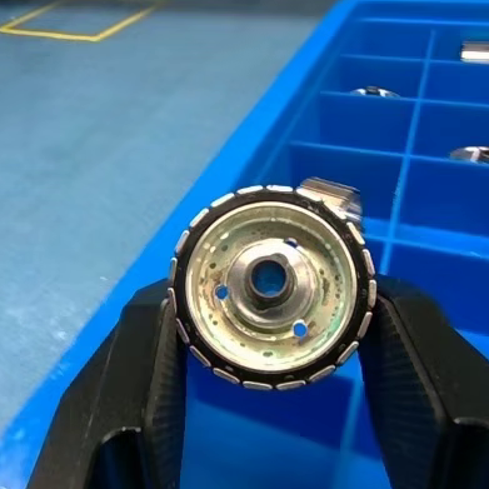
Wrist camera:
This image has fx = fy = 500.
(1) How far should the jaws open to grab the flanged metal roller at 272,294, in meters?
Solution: Around 0.037 m, I'd say.
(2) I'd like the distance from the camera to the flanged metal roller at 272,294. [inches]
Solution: Depth: 3.5 in.
